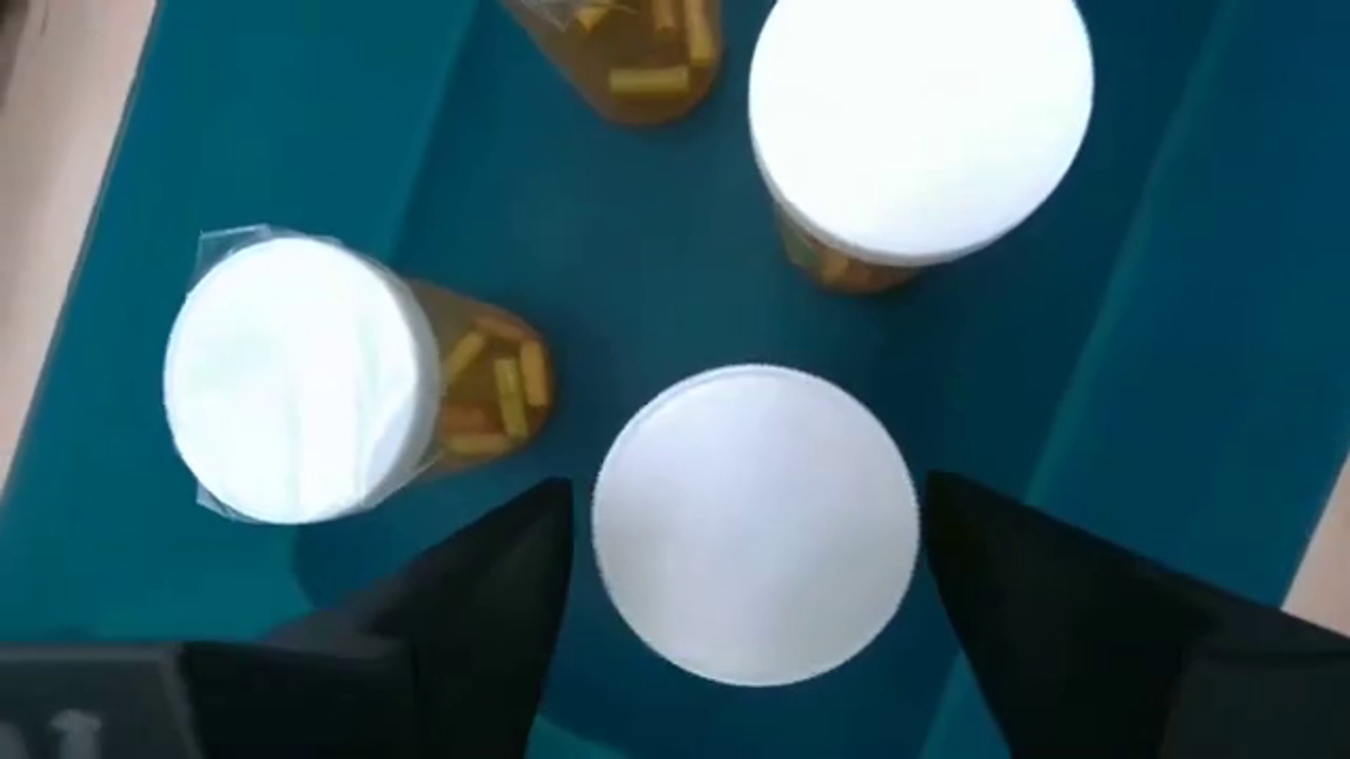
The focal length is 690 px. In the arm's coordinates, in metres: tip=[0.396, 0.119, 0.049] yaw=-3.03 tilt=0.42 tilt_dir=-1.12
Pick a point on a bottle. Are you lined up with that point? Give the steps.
Bottle: pixel (754, 553)
Where the gripper would land: (744, 505)
Error right in the picture ≈ 0.003 m
Error up in the picture ≈ -0.004 m
Picture right, in the arm's axes = (cos(yaw), sin(yaw)) = (cos(-3.03), sin(-3.03)) = (-0.994, -0.111)
Picture up, in the arm's axes = (-sin(yaw), cos(yaw)) = (0.111, -0.994)
Move = error right * picture right + error up * picture up = 0.003 * (-0.994, -0.111) + (-0.004) * (0.111, -0.994) = (-0.003, 0.004) m
Goal = tip + move = (0.396, 0.119) + (-0.003, 0.004) = (0.393, 0.123) m
Distance to move = sqrt((-0.003)^2 + 0.004^2) = 0.005 m
Lined up (within 0.02 m)? 0.005 < 0.02, so yes
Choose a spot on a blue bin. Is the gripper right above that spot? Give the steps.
Blue bin: pixel (1203, 317)
Where the gripper would land: (744, 505)
Error right in the picture ≈ 0.085 m
Error up in the picture ≈ 0.032 m
Picture right, in the arm's axes = (cos(yaw), sin(yaw)) = (cos(-3.03), sin(-3.03)) = (-0.994, -0.111)
Picture up, in the arm's axes = (-sin(yaw), cos(yaw)) = (0.111, -0.994)
Move = error right * picture right + error up * picture up = 0.085 * (-0.994, -0.111) + 0.032 * (0.111, -0.994) = (-0.081, -0.041) m
Goal = tip + move = (0.396, 0.119) + (-0.081, -0.041) = (0.315, 0.078) m
Distance to move = sqrt((-0.081)^2 + (-0.041)^2) = 0.091 m
Lined up (within 0.02 m)? 0.091 >= 0.02, so no
